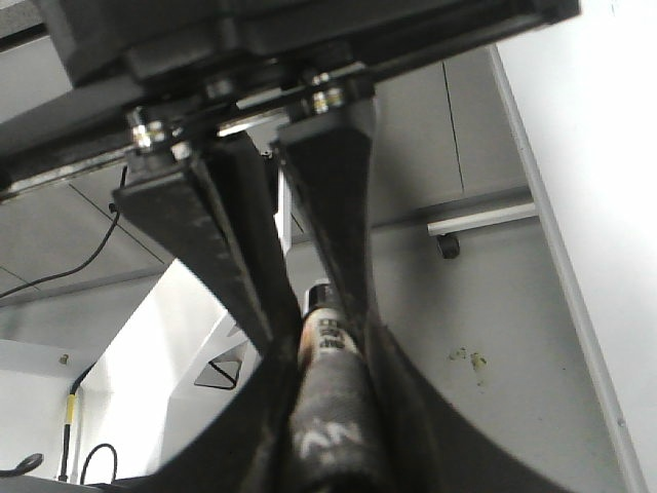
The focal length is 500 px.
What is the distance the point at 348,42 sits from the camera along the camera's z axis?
0.357ft

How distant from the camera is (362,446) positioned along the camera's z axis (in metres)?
0.07

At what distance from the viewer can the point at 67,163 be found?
130mm

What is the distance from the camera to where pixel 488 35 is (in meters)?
0.12

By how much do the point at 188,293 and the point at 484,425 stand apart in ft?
2.46

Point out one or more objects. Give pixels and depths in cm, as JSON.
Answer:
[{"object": "dark cylinder", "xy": [329, 411], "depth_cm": 7.9}]

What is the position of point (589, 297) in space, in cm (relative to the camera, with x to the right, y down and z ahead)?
(22.1, 5.2, 42.7)

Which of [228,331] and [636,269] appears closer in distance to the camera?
[636,269]

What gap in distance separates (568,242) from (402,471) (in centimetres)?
44.9

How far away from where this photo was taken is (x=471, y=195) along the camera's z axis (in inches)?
46.80

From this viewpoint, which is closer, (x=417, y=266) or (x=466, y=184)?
(x=466, y=184)

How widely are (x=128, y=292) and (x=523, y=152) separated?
1.30 m

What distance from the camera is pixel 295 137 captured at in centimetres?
11.6

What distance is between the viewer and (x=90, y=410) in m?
0.56

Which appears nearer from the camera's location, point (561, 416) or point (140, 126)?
point (140, 126)

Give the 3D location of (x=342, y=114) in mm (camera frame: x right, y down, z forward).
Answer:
(4, -27, 115)

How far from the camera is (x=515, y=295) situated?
3.758 feet

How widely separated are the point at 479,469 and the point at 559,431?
106.0 cm
